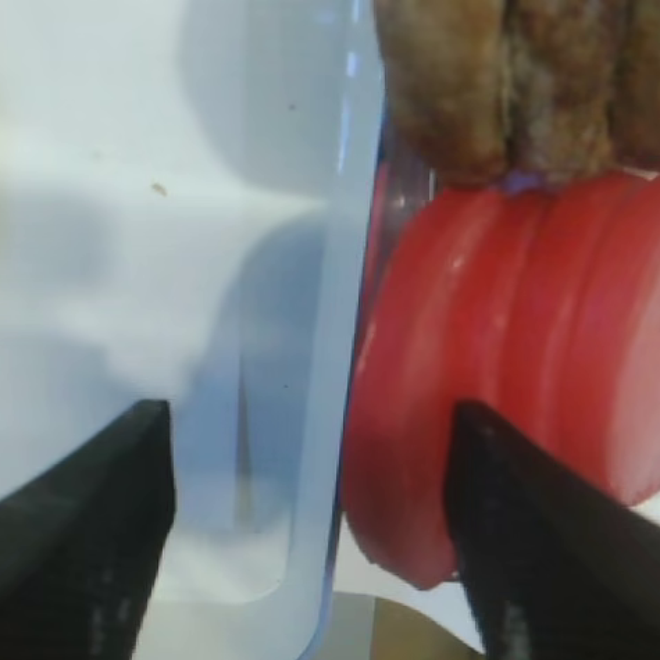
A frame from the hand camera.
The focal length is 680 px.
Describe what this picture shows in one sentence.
Two dark gripper fingers reach over the wall between a pale, mostly empty container and a row of red slices, with browned pieces at the top right.
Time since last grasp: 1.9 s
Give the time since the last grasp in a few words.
1.9 s
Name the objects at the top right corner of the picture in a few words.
Browned, patty-like pieces
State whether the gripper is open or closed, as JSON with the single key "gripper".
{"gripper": "open"}
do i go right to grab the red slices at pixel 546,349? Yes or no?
yes
